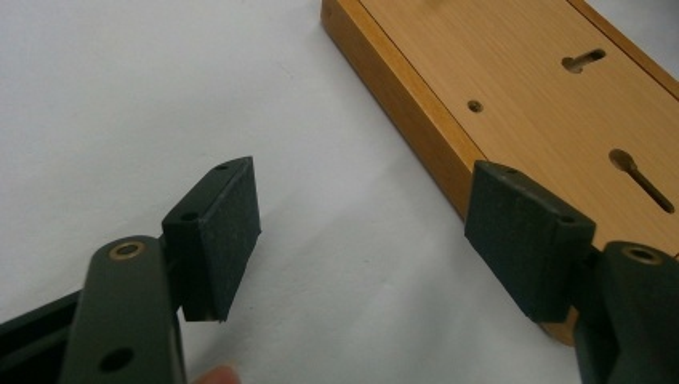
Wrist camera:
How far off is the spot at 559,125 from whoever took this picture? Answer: 12.5 cm
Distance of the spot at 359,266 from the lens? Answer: 11.6 cm
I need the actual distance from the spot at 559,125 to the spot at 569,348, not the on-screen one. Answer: 7.7 cm
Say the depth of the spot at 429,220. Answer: 12.9 cm
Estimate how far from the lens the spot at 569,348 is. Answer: 11.3 cm
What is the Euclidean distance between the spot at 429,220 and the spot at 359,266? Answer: 3.3 cm
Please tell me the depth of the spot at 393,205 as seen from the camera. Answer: 12.9 cm
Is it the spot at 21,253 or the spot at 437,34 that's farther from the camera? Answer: The spot at 437,34
